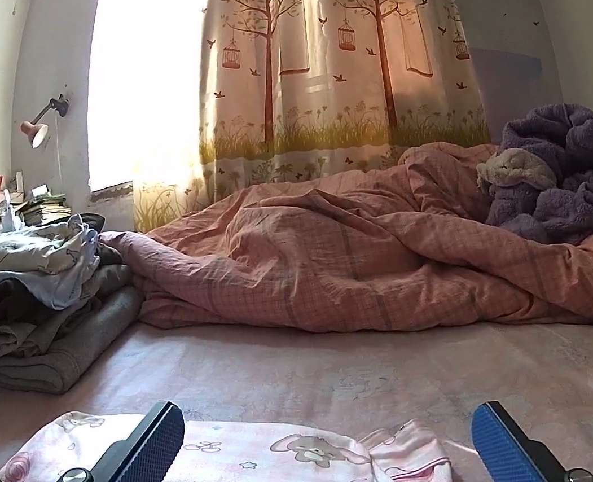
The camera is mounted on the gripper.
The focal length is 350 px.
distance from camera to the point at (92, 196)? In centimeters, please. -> 147.7 centimeters
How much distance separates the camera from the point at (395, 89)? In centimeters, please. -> 127.4 centimeters
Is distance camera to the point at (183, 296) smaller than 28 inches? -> Yep
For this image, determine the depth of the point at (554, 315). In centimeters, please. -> 34.0 centimeters
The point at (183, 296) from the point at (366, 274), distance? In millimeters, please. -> 262 millimeters
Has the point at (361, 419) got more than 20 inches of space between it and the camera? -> Nope
